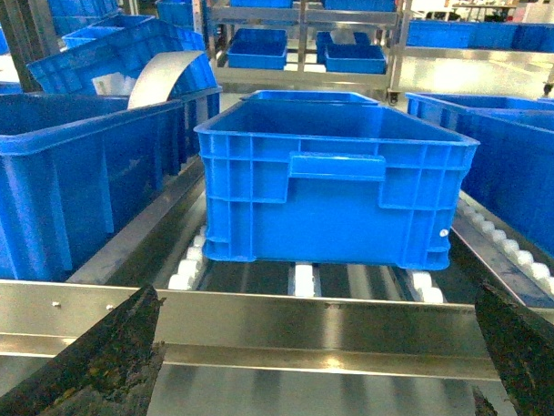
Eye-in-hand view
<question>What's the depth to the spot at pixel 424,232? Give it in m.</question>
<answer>0.428</answer>
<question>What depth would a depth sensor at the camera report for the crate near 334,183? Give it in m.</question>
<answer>0.406</answer>
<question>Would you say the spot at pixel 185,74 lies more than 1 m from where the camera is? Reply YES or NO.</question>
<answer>NO</answer>
